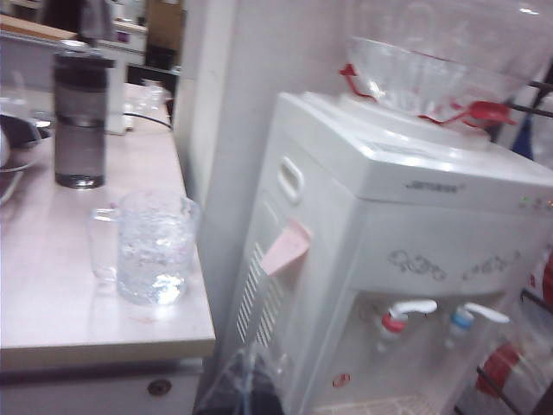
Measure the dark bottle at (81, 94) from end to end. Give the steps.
Physical size ≈ 20.6 cm
Opposite edges: (74, 188), (85, 43)
Size in the image = √((85 - 74)² + (188 - 43)²) = 145 px
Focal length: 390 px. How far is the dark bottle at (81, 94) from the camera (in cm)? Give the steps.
Depth = focal length · physical size / size in the image = 390 · 20.6 / 145 = 55.4 cm
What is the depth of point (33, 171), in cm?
60.4
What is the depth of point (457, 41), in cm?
37.8
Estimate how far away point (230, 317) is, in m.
0.743
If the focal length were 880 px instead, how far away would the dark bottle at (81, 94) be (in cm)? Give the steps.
Depth = focal length · physical size / size in the image = 880 · 20.6 / 145 = 125.0 cm
